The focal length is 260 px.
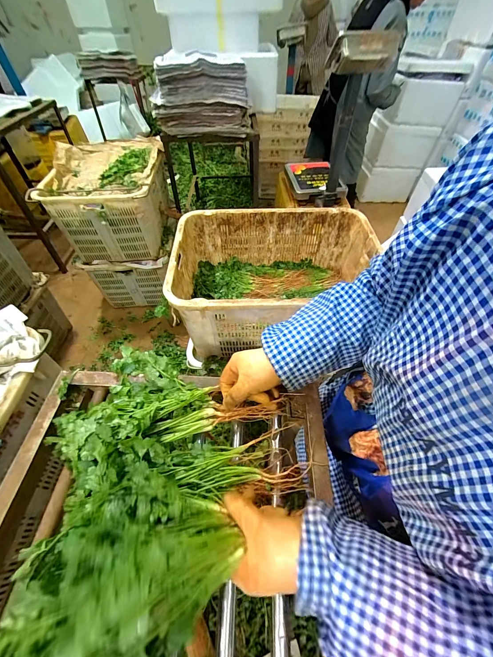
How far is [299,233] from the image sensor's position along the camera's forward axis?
1.044m

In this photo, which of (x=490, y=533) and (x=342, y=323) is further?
(x=342, y=323)

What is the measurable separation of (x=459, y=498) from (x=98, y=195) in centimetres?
134.9

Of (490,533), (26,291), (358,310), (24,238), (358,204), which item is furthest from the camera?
(358,204)

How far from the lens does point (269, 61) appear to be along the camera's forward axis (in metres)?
1.331

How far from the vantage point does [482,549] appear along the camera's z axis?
18.1 centimetres

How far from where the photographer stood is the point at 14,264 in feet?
3.796

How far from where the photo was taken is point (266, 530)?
0.942ft

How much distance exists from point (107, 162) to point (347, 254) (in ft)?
4.179

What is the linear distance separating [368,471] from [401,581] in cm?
16.1

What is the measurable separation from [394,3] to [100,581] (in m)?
2.390

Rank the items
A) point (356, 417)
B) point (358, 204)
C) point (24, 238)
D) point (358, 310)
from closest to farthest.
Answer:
point (358, 310)
point (356, 417)
point (24, 238)
point (358, 204)

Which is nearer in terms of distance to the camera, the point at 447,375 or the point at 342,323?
the point at 447,375

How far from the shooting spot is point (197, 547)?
0.271 metres

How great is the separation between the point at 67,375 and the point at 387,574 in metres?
0.502

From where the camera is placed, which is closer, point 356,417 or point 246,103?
point 356,417

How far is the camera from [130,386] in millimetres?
443

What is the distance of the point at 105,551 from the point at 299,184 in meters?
1.763

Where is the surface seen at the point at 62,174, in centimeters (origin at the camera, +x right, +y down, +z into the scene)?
(-88.8, -75.1, 126.5)

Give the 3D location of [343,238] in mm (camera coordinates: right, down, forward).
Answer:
(396, -370, 1054)

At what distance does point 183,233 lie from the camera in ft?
3.061

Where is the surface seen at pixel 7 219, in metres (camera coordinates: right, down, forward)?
(-1.736, -0.802, 1.931)

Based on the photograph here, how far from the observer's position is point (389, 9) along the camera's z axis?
1.309m
